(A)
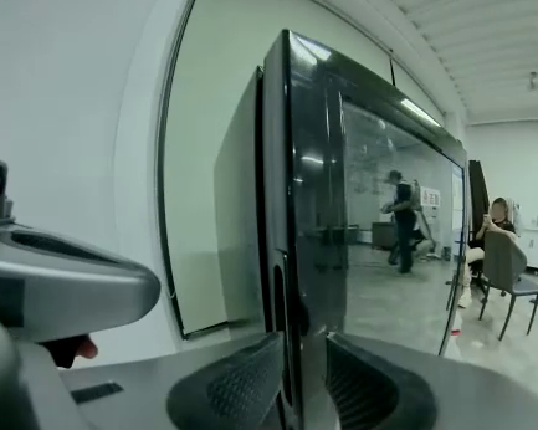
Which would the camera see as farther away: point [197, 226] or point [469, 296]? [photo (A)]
point [469, 296]
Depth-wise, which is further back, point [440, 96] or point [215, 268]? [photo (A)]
point [440, 96]
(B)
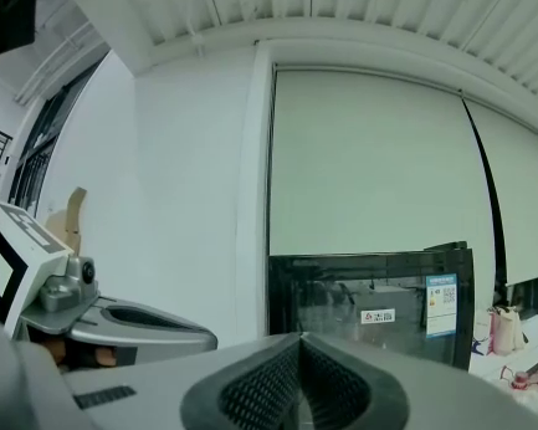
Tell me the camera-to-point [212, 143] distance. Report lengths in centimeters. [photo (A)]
77.5
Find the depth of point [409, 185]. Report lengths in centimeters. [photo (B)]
101.6
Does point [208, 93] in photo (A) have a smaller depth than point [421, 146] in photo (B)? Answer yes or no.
Yes.
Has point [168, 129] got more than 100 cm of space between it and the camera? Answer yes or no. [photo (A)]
No.
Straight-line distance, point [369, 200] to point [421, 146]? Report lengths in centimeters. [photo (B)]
64.6
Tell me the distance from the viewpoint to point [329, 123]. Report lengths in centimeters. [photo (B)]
118.8
